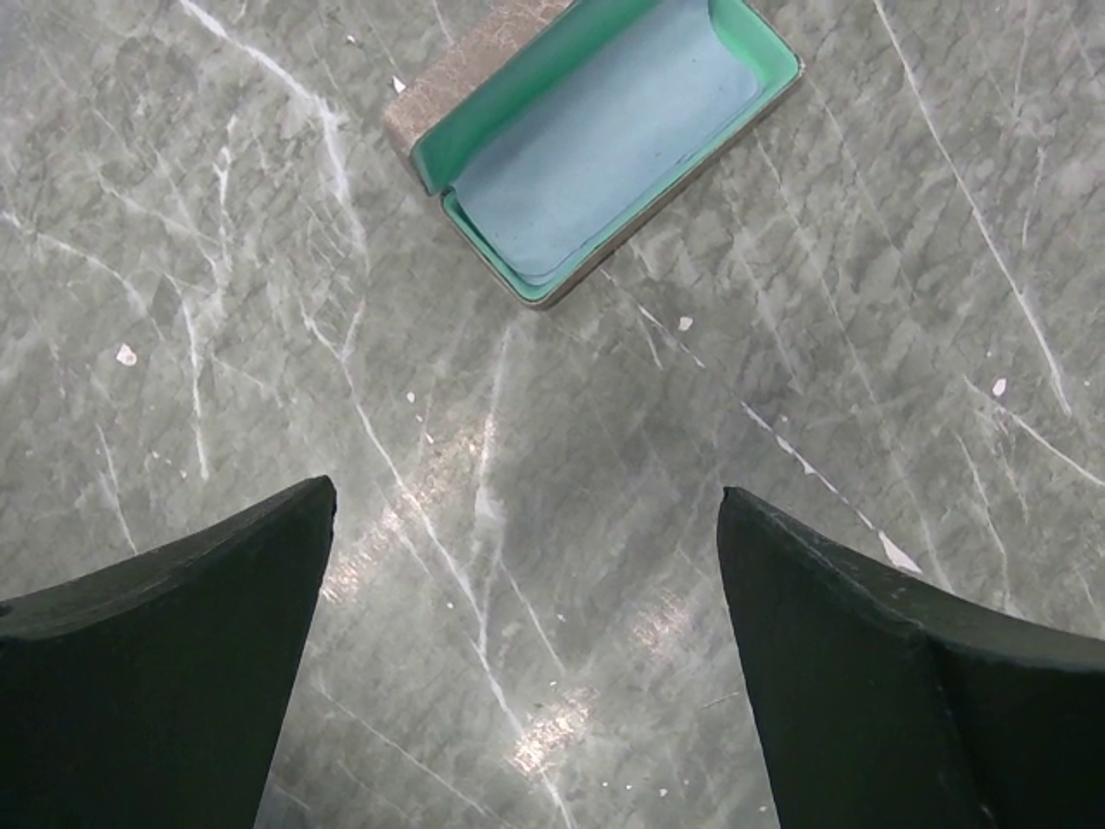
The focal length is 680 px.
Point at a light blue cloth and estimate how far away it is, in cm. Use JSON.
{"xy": [624, 121], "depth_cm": 29.8}
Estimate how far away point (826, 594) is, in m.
0.09
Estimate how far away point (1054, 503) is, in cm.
29.6
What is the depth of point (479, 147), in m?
0.28
